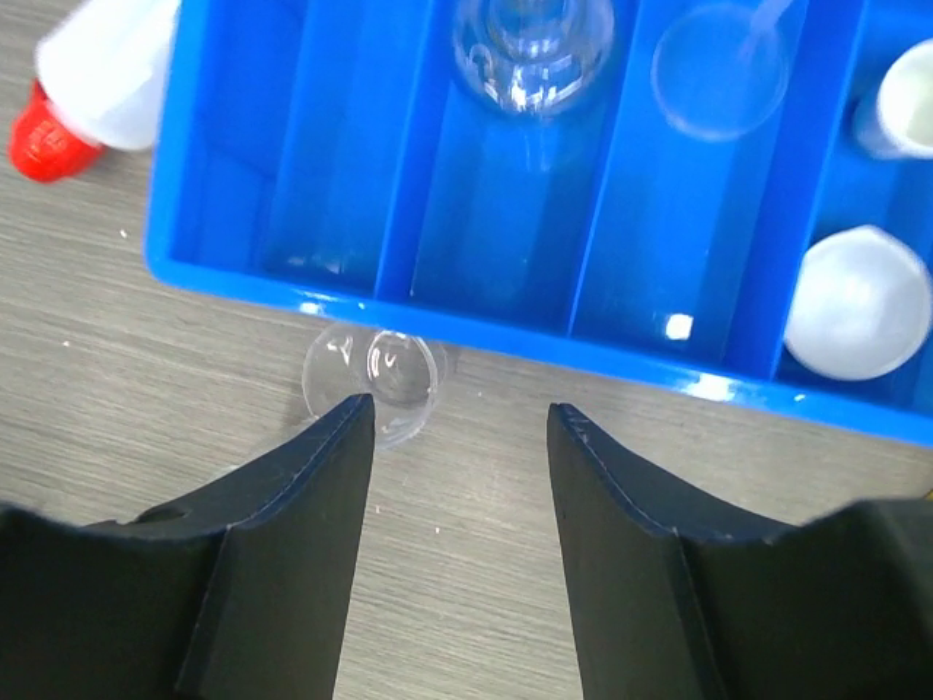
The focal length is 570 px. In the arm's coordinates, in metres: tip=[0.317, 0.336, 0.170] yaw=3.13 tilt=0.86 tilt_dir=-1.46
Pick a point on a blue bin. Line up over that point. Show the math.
Blue bin: pixel (336, 181)
Where the gripper would land: (503, 378)
Gap right in the picture ≈ -0.088 m
Gap up in the picture ≈ 0.102 m
Picture right, in the arm's axes = (cos(yaw), sin(yaw)) = (cos(3.13), sin(3.13)) = (-1.000, 0.012)
Picture up, in the arm's axes = (-sin(yaw), cos(yaw)) = (-0.012, -1.000)
Move = gap right × picture right + gap up × picture up = -0.088 × (-1.000, 0.012) + 0.102 × (-0.012, -1.000) = (0.087, -0.103) m
Target = tip + move = (0.317, 0.336) + (0.087, -0.103) = (0.404, 0.233) m
Distance to move = √(0.087² + (-0.103)²) = 0.135 m
Lined up before the move (within 0.02 m)? 0.135 ≥ 0.02, so no
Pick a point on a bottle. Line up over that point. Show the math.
Bottle: pixel (102, 61)
Where the gripper would land: (503, 378)
Gap right in the picture ≈ -0.182 m
Gap up in the picture ≈ 0.146 m
Picture right, in the arm's axes = (cos(yaw), sin(yaw)) = (cos(3.13), sin(3.13)) = (-1.000, 0.012)
Picture up, in the arm's axes = (-sin(yaw), cos(yaw)) = (-0.012, -1.000)
Move = gap right × picture right + gap up × picture up = -0.182 × (-1.000, 0.012) + 0.146 × (-0.012, -1.000) = (0.180, -0.148) m
Target = tip + move = (0.317, 0.336) + (0.180, -0.148) = (0.497, 0.188) m
Distance to move = √(0.180² + (-0.148)²) = 0.233 m
Lined up before the move (within 0.02 m)? 0.233 ≥ 0.02, so no
